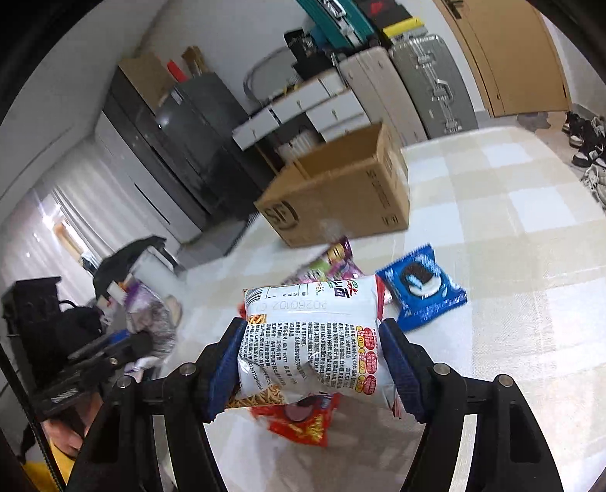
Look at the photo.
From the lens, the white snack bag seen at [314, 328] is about 3.6 inches away.
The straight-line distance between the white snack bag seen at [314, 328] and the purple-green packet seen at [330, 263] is 7.2 inches.
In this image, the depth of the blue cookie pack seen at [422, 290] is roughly 7.8 inches.
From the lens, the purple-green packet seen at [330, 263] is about 10.7 inches away.
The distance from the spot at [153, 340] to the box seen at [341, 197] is 11.2 inches.
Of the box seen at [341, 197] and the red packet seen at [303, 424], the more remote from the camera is the box.
